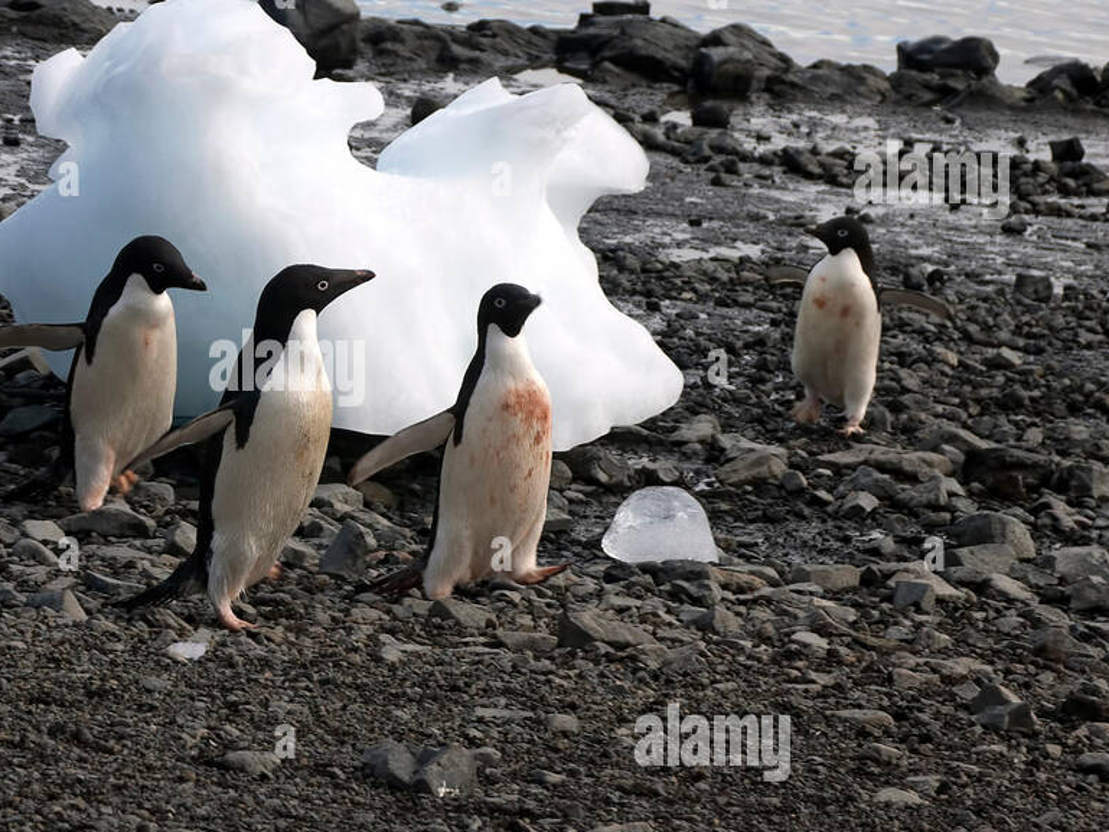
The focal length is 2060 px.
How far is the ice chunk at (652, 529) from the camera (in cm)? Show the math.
Edge pixels: (600, 545), (715, 543)
Real size: about 34.7 cm
Size in the image = sqrt((715 - 600)^2 + (545 - 543)^2) = 115 px
Depth = focal length * real size / size in the image = 2060 * 34.7 / 115 = 621.6 cm
